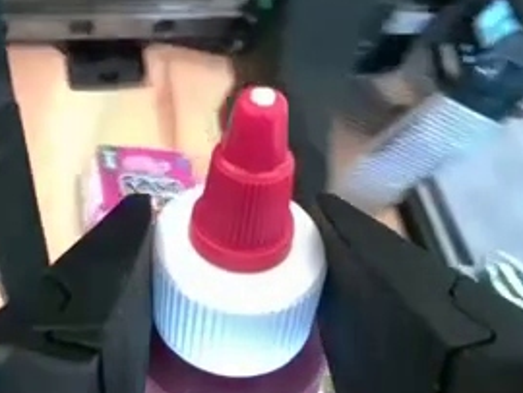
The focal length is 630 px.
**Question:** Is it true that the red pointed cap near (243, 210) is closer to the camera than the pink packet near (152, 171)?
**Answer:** Yes.

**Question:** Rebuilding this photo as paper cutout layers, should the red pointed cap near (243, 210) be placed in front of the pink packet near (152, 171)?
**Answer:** Yes.

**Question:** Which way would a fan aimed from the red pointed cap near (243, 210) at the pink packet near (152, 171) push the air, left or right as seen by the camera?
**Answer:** Left.

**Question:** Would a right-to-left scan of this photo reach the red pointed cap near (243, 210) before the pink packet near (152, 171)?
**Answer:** Yes.

